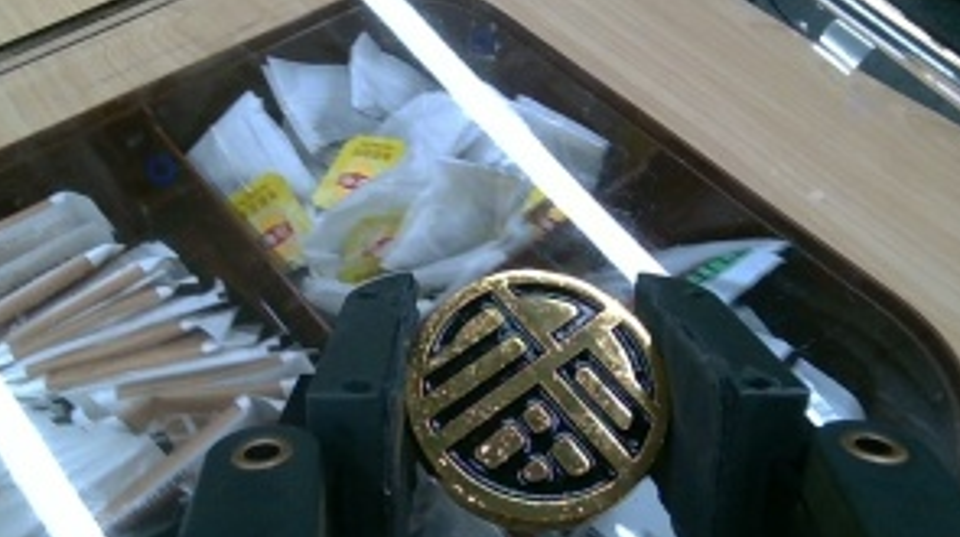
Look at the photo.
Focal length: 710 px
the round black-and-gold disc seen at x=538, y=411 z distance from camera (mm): 89
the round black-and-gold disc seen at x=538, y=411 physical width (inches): 1.3
